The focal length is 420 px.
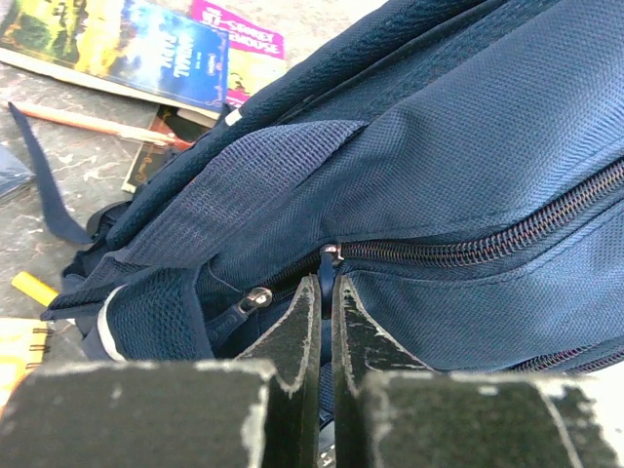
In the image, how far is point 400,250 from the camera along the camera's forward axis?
15.7 cm

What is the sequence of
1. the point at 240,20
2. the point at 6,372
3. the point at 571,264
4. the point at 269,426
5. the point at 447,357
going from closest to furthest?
1. the point at 269,426
2. the point at 571,264
3. the point at 447,357
4. the point at 6,372
5. the point at 240,20

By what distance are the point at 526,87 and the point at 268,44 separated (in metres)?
0.528

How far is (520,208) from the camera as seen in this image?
0.443ft

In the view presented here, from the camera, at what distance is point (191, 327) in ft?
0.587

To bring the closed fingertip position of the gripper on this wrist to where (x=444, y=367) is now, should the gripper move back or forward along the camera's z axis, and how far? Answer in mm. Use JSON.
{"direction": "forward", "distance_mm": 19}

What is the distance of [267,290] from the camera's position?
0.179 metres

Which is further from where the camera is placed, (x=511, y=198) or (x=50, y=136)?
(x=50, y=136)

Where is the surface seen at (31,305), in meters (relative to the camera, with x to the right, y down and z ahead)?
(-0.215, 0.055, 0.332)

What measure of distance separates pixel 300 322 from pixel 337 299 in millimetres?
21

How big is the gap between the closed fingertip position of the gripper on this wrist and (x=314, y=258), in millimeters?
23

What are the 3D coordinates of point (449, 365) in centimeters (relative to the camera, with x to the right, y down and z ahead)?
(5.6, 5.3, 16.8)

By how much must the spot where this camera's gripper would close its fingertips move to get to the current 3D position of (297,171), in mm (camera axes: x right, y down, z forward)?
(-11, -41, 2)

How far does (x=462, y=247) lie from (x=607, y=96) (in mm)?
64

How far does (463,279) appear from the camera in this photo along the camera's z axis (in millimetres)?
152

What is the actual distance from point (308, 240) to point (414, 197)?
4.6 cm

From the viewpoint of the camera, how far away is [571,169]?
0.132 meters

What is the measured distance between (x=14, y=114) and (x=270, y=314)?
0.345 meters

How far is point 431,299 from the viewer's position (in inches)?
6.26

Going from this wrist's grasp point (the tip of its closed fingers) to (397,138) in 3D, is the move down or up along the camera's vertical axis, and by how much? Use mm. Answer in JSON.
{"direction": "up", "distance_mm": 52}

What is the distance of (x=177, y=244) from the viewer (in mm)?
169

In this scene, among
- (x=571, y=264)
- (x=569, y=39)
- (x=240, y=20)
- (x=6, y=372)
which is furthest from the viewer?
(x=240, y=20)

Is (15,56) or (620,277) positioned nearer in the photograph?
(620,277)

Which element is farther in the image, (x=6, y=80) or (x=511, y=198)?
(x=6, y=80)

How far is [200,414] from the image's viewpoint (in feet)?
0.107

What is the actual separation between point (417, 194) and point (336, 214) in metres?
0.032

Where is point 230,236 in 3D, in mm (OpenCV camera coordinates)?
(-32, 1, 168)
